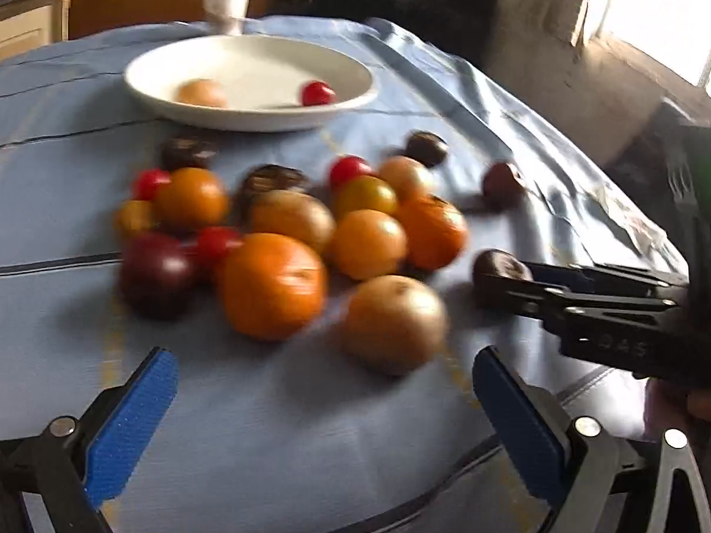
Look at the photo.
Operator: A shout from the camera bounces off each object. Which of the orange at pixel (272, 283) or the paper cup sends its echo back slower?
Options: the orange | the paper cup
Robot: the paper cup
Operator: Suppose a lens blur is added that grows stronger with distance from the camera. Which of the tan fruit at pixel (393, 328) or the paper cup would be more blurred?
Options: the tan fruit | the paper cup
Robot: the paper cup
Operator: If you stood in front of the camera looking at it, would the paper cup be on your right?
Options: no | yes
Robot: yes
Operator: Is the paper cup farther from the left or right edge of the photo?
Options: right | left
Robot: right
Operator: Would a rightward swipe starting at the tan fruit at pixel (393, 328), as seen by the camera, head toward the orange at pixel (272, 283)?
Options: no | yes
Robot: no
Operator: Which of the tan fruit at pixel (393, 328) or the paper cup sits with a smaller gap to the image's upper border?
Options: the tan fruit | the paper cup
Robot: the paper cup
